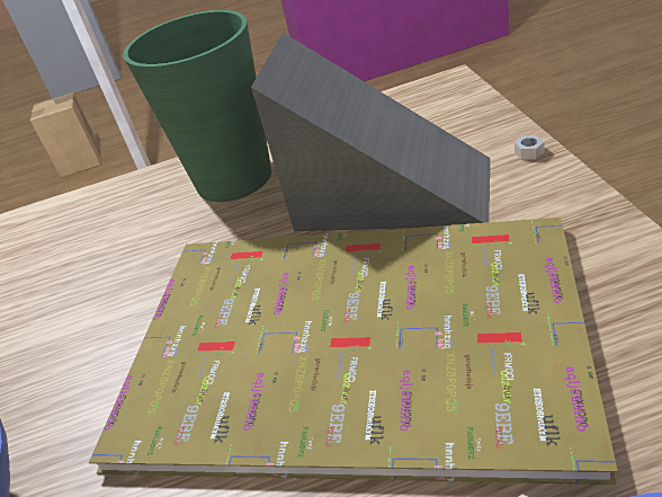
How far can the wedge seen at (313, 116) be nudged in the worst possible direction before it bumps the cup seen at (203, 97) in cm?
approximately 2.2cm

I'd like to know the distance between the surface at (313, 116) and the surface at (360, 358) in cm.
approximately 13.8cm

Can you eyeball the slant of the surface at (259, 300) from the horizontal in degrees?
approximately 0 deg

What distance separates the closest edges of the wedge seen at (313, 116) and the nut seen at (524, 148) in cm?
approximately 1.6cm

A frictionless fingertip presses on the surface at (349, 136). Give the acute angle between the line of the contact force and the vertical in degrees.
approximately 40 deg

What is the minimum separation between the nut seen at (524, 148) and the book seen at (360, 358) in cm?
approximately 7.1cm

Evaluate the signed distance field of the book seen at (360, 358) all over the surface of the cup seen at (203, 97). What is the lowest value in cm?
approximately 5.3cm

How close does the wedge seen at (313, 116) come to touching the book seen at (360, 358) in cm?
approximately 0.8cm

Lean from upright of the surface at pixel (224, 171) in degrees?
approximately 6 deg

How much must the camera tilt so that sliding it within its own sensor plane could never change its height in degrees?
approximately 51 deg

